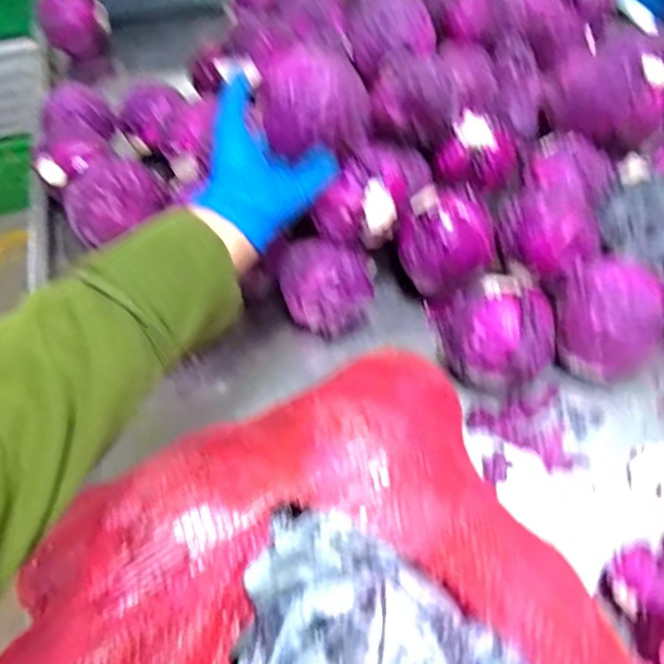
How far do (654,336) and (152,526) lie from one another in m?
0.551

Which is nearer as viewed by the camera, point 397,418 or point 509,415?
point 397,418

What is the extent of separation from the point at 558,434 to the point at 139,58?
3.838ft

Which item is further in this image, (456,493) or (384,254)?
(384,254)

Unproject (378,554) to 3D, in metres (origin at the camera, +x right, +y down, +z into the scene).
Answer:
(0.030, 0.142, 0.372)

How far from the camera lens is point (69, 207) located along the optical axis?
33.93 inches

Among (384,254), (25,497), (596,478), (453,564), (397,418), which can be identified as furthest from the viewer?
(384,254)

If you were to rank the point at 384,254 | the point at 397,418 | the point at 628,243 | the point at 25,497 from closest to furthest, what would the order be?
1. the point at 25,497
2. the point at 397,418
3. the point at 628,243
4. the point at 384,254

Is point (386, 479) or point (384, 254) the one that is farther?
point (384, 254)

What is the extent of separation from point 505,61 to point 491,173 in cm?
23.4

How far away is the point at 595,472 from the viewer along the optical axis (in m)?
0.638

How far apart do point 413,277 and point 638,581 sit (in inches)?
15.76

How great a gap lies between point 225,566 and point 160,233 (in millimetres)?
234

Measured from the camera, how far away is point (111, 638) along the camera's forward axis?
1.204ft

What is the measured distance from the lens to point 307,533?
0.377 m

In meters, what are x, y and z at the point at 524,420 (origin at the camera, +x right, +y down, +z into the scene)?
(0.223, 0.103, 0.675)

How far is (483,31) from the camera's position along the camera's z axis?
87.7 cm

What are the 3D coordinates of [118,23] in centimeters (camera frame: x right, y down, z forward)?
(-43.5, -62.8, 119.9)

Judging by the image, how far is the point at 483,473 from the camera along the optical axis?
638 millimetres

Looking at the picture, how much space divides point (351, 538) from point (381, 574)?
0.028 metres

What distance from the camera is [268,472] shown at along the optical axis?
41.5cm

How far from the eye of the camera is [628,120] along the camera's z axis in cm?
73.6

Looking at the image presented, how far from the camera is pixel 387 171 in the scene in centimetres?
66.9
